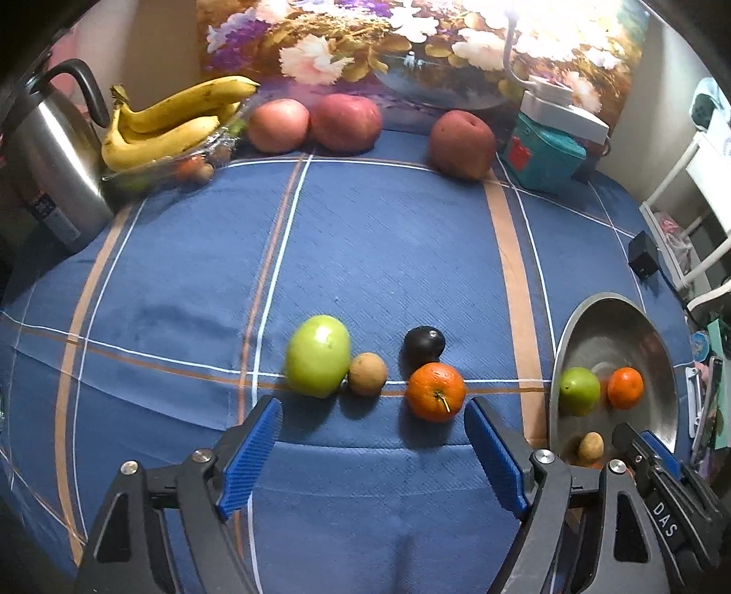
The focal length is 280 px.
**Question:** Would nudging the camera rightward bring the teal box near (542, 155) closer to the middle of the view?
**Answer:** Yes.

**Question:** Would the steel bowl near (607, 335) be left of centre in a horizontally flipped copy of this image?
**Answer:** Yes.

